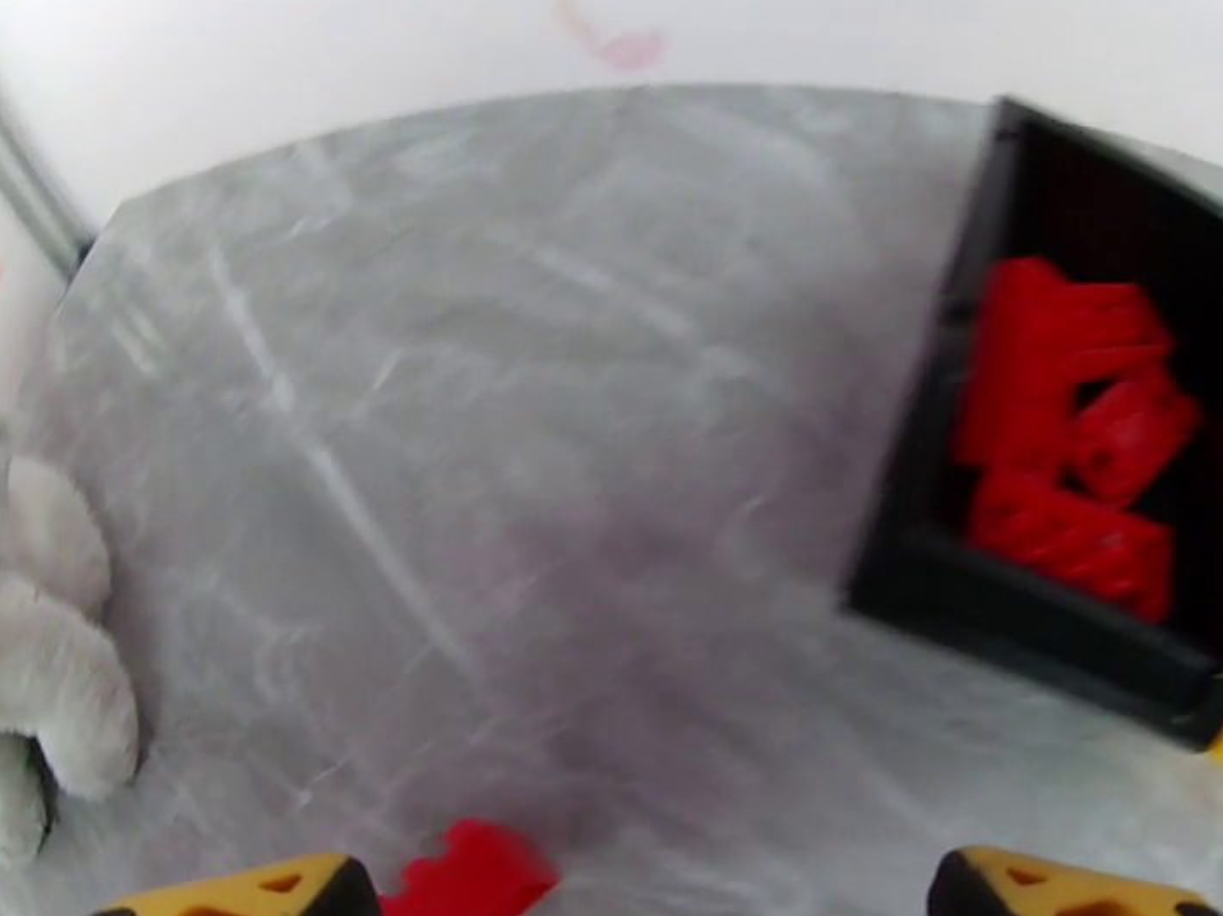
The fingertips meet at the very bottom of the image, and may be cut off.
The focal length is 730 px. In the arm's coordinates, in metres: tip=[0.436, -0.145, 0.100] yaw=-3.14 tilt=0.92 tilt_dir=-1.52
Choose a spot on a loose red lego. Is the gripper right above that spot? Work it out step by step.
Loose red lego: at (451, 913)
Spot straight below the gripper: (681, 879)
Error right in the image ≈ -0.053 m
Error up in the image ≈ -0.010 m
Image right, in the arm's axes = (cos(yaw), sin(yaw)) = (cos(-3.14), sin(-3.14)) = (-1.000, -0.002)
Image up, in the arm's axes = (-sin(yaw), cos(yaw)) = (0.002, -1.000)
Move = error right × image right + error up × image up = -0.053 × (-1.000, -0.002) + (-0.010) × (0.002, -1.000) = (0.053, 0.010) m
New position = tip + move = (0.436, -0.145) + (0.053, 0.010) = (0.489, -0.135) m
Length of the move = √(0.053² + 0.010²) = 0.054 m
Lined up (within 0.02 m)? 0.054 ≥ 0.02, so no
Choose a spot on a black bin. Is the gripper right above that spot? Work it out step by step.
Black bin: at (1026, 638)
Spot straight below the gripper: (681, 879)
Error right in the image ≈ 0.086 m
Error up in the image ≈ 0.053 m
Image right, in the arm's axes = (cos(yaw), sin(yaw)) = (cos(-3.14), sin(-3.14)) = (-1.000, -0.002)
Image up, in the arm's axes = (-sin(yaw), cos(yaw)) = (0.002, -1.000)
Move = error right × image right + error up × image up = 0.086 × (-1.000, -0.002) + 0.053 × (0.002, -1.000) = (-0.086, -0.053) m
New position = tip + move = (0.436, -0.145) + (-0.086, -0.053) = (0.350, -0.198) m
Length of the move = √((-0.086)² + (-0.053)²) = 0.101 m
Lined up (within 0.02 m)? 0.101 ≥ 0.02, so no
